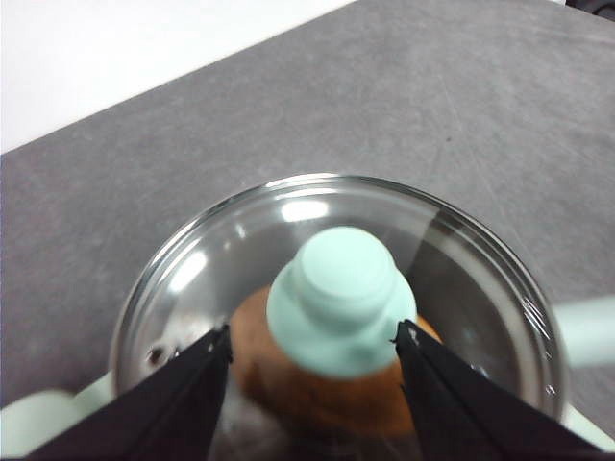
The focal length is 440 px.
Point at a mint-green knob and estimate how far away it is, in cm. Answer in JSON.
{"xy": [336, 299], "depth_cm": 12.3}
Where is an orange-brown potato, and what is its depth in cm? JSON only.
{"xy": [322, 398], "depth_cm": 14.5}
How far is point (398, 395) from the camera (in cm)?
14.1
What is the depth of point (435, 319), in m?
0.189
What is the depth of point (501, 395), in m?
0.081
